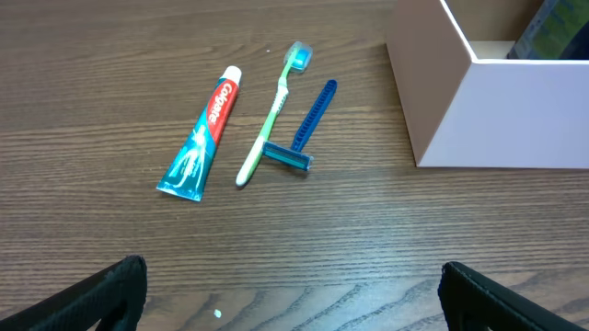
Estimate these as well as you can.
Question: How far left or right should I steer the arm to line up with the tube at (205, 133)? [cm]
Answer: Left 7.7 cm.

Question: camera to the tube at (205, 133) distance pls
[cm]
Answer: 25.4 cm.

